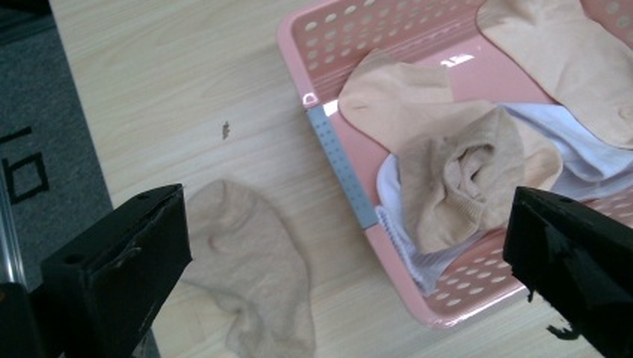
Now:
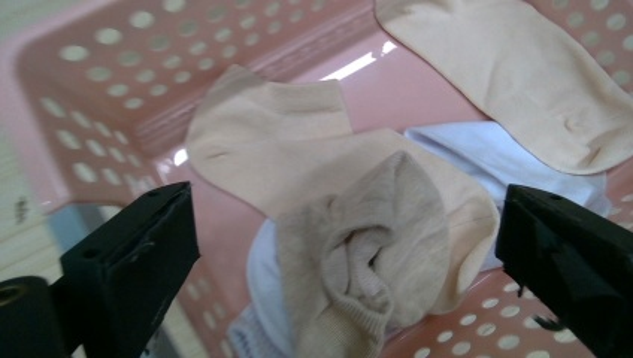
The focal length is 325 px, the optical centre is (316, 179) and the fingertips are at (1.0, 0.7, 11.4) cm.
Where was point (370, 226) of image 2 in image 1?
[482, 145]
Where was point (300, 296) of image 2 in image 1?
[414, 202]
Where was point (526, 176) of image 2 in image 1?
[584, 142]
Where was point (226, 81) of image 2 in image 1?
[371, 58]
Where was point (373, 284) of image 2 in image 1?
[474, 189]
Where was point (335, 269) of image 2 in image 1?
[452, 173]
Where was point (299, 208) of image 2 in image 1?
[420, 143]
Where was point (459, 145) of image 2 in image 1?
[534, 117]
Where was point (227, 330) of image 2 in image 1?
[374, 210]
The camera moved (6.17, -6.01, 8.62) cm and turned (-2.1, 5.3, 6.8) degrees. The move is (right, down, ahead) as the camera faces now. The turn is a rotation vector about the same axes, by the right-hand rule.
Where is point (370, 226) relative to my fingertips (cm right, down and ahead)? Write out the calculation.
Same point in image 1: (482, 145)
Lens distortion: small
With the camera's turn undone = (482, 145) rotated by (2.1, -5.3, -6.8) degrees = (441, 118)
Disparity in y = 118 − 226 = -108 px
Pixels from centre = 118 − 179 = -61 px
Depth = (focal length × move down − pixels from centre × move ahead) ÷ disparity = (325 × (-6.01) − (-61) × 8.62) ÷ (-108) = (-1953.25 − (-525.82)) ÷ (-108) = -1427.43 ÷ (-108) = 13.2 cm
Right of the camera = (x − centre x) × depth ÷ focal length = (370 − 316) × 13.2 ÷ 325 = 2.2 cm
Down from the camera = (y − centre y) × depth ÷ focal length = (226 − 179) × 13.2 ÷ 325 = 1.9 cm
Offset = (right, down, depth) − fingertips = (2.2, 1.9, 13.2) − (1.0, 0.7, 11.4) = (1.2, 1.2, 1.8) cm
Between the fingers? maybe
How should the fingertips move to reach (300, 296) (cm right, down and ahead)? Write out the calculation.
Same point in image 1: (414, 202)
Lens distortion: small
With the camera's turn undone = (414, 202) rotated by (2.1, -5.3, -6.8) degrees = (383, 180)
Disparity in y = 180 − 296 = -116 px
Pixels from centre = 180 − 179 = 1 px
Depth = (focal length × move down − pixels from centre × move ahead) ÷ disparity = (325 × (-6.01) − 1 × 8.62) ÷ (-116) = (-1953.25 − 8.62) ÷ (-116) = -1961.87 ÷ (-116) = 16.9 cm
Right of the camera = (x − centre x) × depth ÷ focal length = (300 − 316) × 16.9 ÷ 325 = -0.8 cm
Down from the camera = (y − centre y) × depth ÷ focal length = (296 − 179) × 16.9 ÷ 325 = 6.1 cm
Offset = (right, down, depth) − fingertips = (-0.8, 6.1, 16.9) − (1.0, 0.7, 11.4) = (-1.8, 5.4, 5.5) cm
Between the fingers? no
